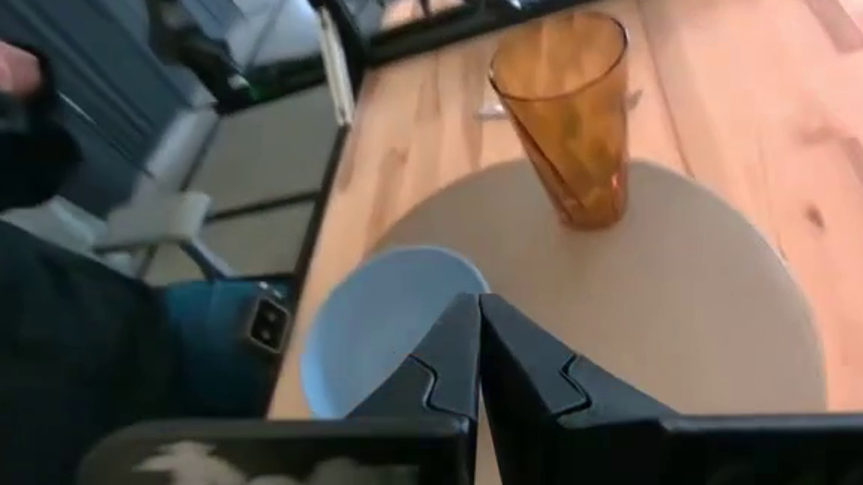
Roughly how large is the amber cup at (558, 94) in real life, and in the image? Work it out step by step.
Actual size ≈ 14.9 cm
Opposite edges: (558, 15), (558, 211)
Size in the image = 211 - 15 = 196 px
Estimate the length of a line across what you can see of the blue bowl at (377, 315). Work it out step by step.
Actual size ≈ 14.5 cm
Opposite edges: (302, 385), (453, 251)
Size in the image = sqrt((453 - 302)^2 + (385 - 251)^2) = 202 px
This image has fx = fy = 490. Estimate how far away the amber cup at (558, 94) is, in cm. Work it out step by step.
Depth = focal length * actual size / size in the image = 490 * 14.9 / 196 = 37.2 cm
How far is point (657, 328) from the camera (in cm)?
34.6
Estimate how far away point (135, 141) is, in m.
2.698
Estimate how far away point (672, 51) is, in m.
0.504
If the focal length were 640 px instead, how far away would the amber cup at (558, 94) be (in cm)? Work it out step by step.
Depth = focal length * actual size / size in the image = 640 * 14.9 / 196 = 48.7 cm
